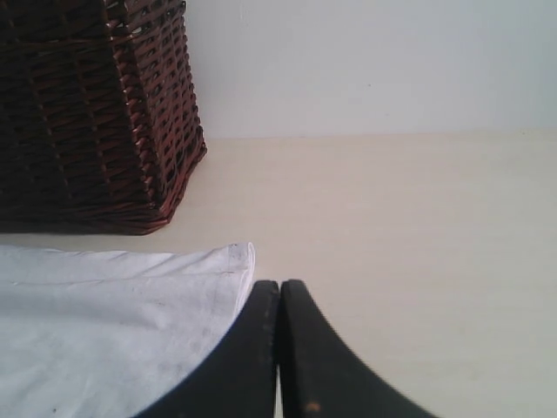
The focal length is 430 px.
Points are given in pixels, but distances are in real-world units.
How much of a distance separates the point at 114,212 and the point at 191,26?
0.279 metres

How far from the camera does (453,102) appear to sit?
61.8 centimetres

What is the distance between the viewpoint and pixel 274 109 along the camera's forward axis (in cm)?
63.8

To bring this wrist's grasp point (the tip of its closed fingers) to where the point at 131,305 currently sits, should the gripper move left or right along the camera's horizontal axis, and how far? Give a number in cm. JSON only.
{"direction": "left", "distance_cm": 12.1}

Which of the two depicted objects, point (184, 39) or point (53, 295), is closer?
point (53, 295)

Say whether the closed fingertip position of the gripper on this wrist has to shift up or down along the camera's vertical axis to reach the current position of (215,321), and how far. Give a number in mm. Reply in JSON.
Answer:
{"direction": "down", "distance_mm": 72}

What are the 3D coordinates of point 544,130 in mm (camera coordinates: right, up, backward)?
(395, 92, -641)

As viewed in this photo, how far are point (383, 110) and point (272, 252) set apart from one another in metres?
0.319

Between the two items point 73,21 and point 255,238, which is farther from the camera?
point 255,238

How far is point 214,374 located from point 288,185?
18.28 inches

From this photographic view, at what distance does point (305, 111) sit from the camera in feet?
2.088

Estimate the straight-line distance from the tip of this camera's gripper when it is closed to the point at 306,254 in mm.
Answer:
300

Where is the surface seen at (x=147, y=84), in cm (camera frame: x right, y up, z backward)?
(-12.3, 10.2, -40.9)

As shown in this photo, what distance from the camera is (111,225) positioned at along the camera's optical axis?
0.459 metres

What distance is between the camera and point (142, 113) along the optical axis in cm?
41.0

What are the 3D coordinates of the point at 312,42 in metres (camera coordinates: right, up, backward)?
(0.047, 0.202, -0.581)

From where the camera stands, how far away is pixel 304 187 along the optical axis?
529mm

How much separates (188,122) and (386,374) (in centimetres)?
37.0

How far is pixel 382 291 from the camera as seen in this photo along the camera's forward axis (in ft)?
1.216

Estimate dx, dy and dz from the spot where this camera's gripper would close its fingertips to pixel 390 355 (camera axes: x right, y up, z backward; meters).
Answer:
(0.083, -0.087, -0.195)

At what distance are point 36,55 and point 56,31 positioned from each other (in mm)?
28

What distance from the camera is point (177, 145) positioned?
0.499 m

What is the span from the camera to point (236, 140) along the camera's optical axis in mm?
660

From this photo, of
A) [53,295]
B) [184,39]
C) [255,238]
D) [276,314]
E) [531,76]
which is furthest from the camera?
[531,76]

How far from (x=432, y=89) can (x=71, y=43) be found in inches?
18.18

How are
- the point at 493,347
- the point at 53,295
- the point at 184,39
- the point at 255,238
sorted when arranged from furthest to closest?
the point at 184,39 > the point at 255,238 > the point at 53,295 > the point at 493,347

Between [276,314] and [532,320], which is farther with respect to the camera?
[532,320]
